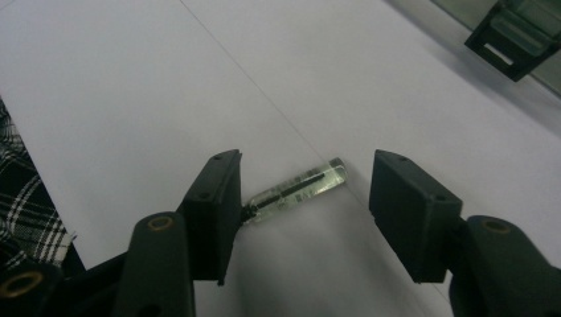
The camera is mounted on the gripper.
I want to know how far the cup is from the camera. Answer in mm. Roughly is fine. cup not found
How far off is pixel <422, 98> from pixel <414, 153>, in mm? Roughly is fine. 26
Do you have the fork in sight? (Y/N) N
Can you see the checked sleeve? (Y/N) Y
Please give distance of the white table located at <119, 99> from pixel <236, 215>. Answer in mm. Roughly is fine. 99
